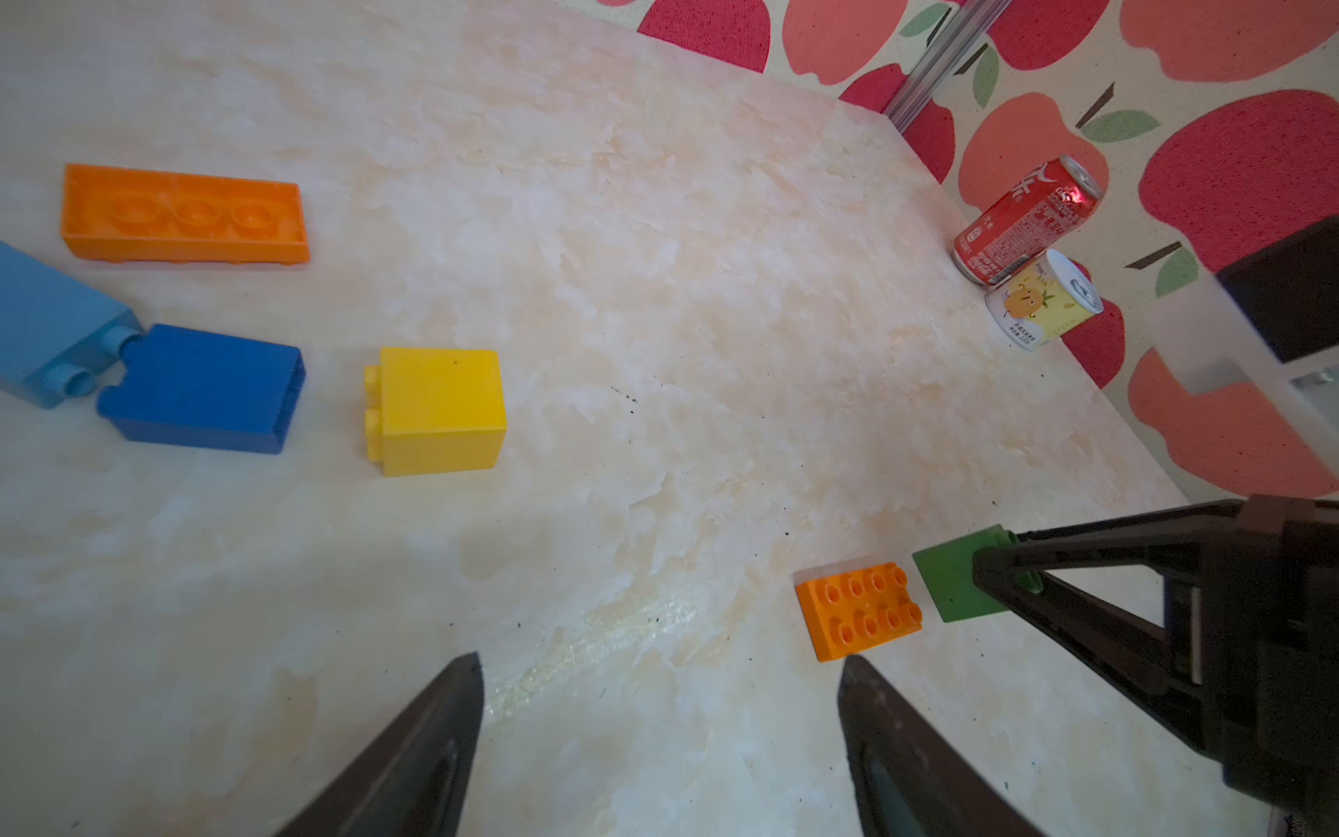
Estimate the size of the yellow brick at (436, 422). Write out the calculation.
True size ≈ 4.3 cm
Opposite edges: (436, 349), (436, 473)
Size in pixels = 473 − 349 = 124 px
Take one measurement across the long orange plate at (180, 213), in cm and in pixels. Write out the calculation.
True size ≈ 3.3 cm
Opposite edges: (182, 262), (190, 175)
Size in pixels = √((190 − 182)² + (262 − 175)²) = 87 px
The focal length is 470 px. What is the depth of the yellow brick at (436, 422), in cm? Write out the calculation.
Depth = focal length × true size ÷ size in pixels = 470 × 4.3 ÷ 124 = 16.3 cm
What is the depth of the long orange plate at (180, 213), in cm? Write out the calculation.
Depth = focal length × true size ÷ size in pixels = 470 × 3.3 ÷ 87 = 17.8 cm
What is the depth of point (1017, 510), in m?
0.339
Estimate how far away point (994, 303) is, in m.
0.495
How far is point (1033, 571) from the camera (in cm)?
17.7
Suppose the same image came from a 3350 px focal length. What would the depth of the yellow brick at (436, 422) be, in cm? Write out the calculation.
Depth = focal length × true size ÷ size in pixels = 3350 × 4.3 ÷ 124 = 116.2 cm
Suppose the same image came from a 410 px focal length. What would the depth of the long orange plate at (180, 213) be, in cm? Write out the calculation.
Depth = focal length × true size ÷ size in pixels = 410 × 3.3 ÷ 87 = 15.6 cm
